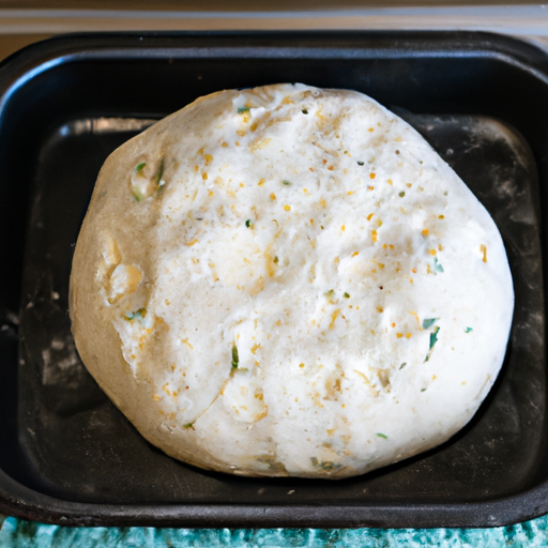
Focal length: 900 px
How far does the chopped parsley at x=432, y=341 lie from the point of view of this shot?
43.3 centimeters, roughly.
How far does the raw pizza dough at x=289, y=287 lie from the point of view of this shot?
43.4 centimeters, roughly.
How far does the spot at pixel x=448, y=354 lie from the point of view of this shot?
43.7 centimeters, roughly.
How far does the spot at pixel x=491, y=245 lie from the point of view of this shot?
45.7 centimeters, roughly.
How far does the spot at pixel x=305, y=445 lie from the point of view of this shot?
44.1 centimeters, roughly.
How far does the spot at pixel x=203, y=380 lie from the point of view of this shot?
43.1 centimeters, roughly.
